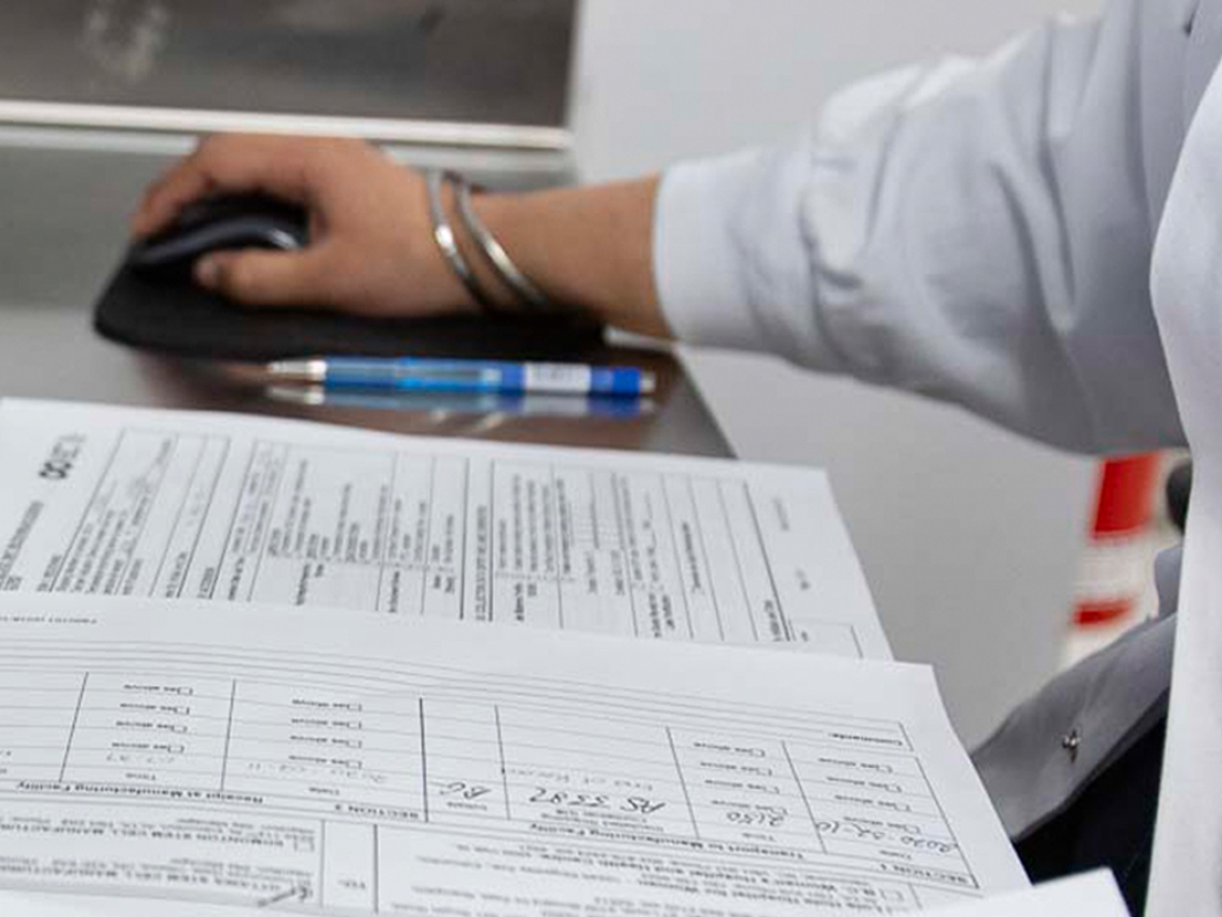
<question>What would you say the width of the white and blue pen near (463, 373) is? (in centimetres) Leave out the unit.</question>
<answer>1.1</answer>
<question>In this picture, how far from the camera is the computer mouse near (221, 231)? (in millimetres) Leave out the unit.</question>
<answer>1188</answer>
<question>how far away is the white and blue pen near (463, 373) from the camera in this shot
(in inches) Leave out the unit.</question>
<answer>43.5</answer>
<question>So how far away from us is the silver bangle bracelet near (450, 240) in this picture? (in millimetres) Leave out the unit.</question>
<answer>1169</answer>
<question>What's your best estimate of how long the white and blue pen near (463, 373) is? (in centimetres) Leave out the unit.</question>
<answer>13.6</answer>
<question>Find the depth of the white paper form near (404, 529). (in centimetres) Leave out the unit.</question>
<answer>95.5</answer>
